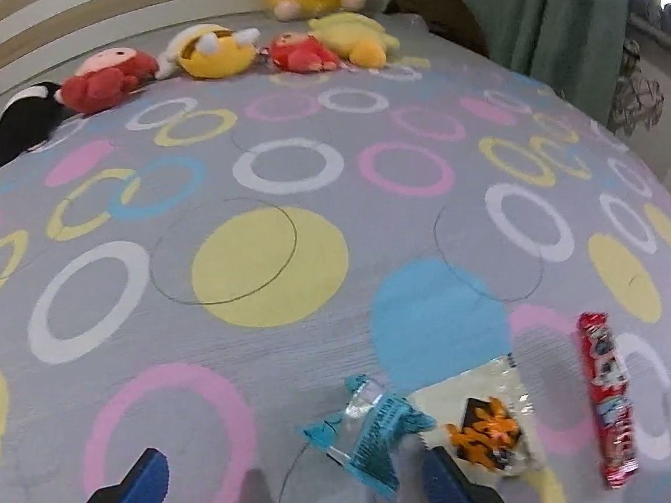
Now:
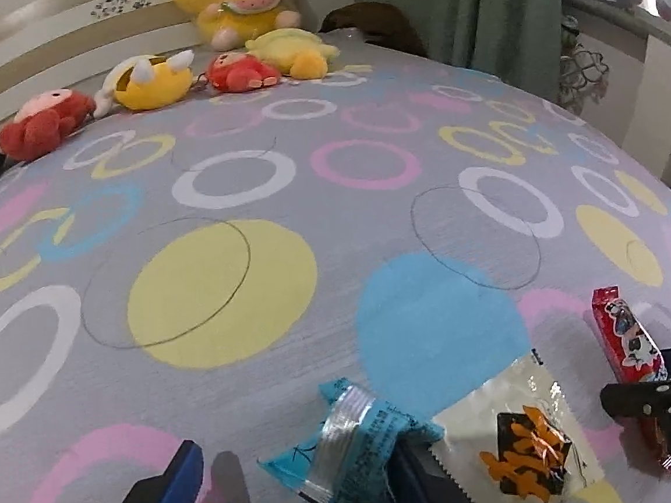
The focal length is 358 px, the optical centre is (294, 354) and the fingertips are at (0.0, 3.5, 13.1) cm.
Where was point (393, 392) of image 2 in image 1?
[393, 370]
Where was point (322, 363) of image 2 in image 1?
[343, 337]
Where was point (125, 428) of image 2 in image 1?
[184, 367]
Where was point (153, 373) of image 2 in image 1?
[211, 326]
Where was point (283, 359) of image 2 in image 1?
[314, 330]
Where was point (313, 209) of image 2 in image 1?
[352, 207]
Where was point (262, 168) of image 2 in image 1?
[314, 160]
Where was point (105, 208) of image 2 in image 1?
[170, 177]
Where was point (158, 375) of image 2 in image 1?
[215, 328]
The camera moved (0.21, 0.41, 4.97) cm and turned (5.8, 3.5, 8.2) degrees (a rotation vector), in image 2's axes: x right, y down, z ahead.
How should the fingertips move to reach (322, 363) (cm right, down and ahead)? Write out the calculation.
Match in image 1: (343, 337)
Lens distortion: small
Without the rotation = (343, 337) rotated by (-5.8, -3.5, -8.2) degrees = (321, 368)
Shift in y = 368 − 363 = 5 px, too small to triangulate
Depth ≈ 15.6 cm
Right of the camera = (x − centre x) × depth / focal length = (322 − 294) × 15.6 / 358 = 1.2 cm
Down from the camera = (y − centre y) × depth / focal length = (363 − 354) × 15.6 / 358 = 0.4 cm
From the fingertips = (right, down, depth) − fingertips = (1.2, 0.4, 15.6) − (0.0, 3.5, 13.1) = (1.2, -3.1, 2.5) cm
Between the fingers? no
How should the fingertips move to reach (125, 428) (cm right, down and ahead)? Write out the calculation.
Match in image 1: (184, 367)
Lens distortion: too large to triangulate
Depth ≈ 14.0 cm
Right of the camera ≈ -7.3 cm
Down from the camera ≈ 3.2 cm
From the fingertips = (right, down, depth) − fingertips = (-7.3, 3.2, 14.0) − (0.0, 3.5, 13.1) = (-7.3, -0.3, 0.9) cm
Between the fingers? no
